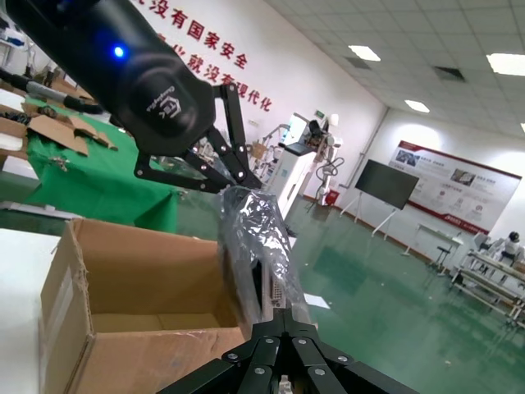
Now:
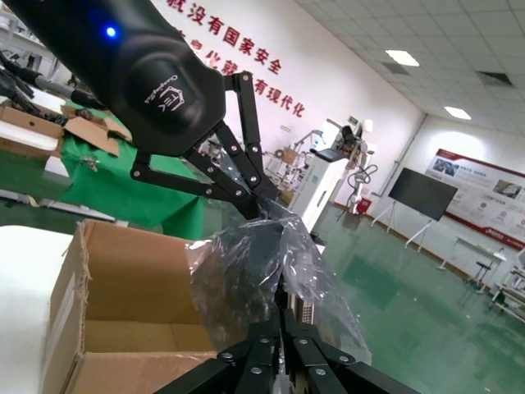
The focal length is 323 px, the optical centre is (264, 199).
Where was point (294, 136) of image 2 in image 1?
[262, 131]
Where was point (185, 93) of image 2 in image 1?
[181, 101]
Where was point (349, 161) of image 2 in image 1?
[316, 154]
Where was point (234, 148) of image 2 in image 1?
[223, 148]
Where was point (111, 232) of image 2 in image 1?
[99, 229]
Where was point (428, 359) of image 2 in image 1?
[395, 338]
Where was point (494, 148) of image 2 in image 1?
[450, 139]
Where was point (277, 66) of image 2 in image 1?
[243, 60]
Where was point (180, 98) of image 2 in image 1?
[177, 106]
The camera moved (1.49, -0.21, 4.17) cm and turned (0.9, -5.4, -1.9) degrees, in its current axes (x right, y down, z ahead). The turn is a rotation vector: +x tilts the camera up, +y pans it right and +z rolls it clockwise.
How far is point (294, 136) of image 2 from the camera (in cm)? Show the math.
Same point in image 1: (262, 131)
Lens distortion: small
Without the rotation = (262, 131) rotated by (-0.9, 5.4, 1.9) degrees = (295, 136)
Parallax in x = 295 − 294 = 1 px, too small to triangulate
Estimated depth ≈ 699.8 cm
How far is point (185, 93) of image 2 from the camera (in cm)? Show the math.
Same point in image 1: (181, 101)
Lens distortion: small
Without the rotation = (181, 101) rotated by (-0.9, 5.4, 1.9) degrees = (216, 106)
Parallax in x = 216 − 185 = 31 px
Pixels from centre = 216 − 264 = -48 px
Depth = (focal length × move right − pixels from centre × move ahead) ÷ parallax = (323 × 1.49 − (-48) × 4.17) ÷ 31 = (481.27 − (-200.16)) ÷ 31 = 681.43 ÷ 31 = 22.0 cm
